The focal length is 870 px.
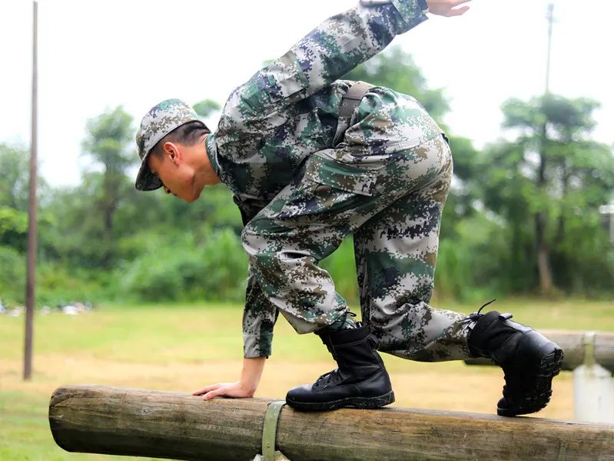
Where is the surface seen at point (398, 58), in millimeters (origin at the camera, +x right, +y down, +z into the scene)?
(2162, -4051, 20608)

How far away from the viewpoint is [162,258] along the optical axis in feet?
54.9

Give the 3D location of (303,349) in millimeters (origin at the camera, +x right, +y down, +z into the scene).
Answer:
(-32, 1223, 9008)

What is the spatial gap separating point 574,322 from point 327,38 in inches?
400

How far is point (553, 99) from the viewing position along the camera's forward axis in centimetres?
1815

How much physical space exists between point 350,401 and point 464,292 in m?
13.1

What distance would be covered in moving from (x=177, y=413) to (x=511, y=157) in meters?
16.5

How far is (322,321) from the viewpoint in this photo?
2.08 meters

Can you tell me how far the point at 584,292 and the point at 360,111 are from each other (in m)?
15.7

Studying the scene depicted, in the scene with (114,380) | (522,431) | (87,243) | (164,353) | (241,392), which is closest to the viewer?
(522,431)

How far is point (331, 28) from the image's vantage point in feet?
6.77

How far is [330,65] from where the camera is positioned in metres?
2.06

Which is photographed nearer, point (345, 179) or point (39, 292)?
point (345, 179)

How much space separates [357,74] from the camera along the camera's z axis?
19453 mm

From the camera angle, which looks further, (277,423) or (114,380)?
(114,380)

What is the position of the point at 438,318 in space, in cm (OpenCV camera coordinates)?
(33, 22, 217)

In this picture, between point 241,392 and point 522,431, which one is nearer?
point 522,431

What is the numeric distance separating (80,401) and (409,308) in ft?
3.09

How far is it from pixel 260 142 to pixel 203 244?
16.0 m

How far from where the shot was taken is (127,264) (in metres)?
17.7

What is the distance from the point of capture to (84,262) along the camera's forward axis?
18236 millimetres

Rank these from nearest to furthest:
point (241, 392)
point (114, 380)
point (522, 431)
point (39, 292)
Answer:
1. point (522, 431)
2. point (241, 392)
3. point (114, 380)
4. point (39, 292)

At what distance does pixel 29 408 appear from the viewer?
5.51 m
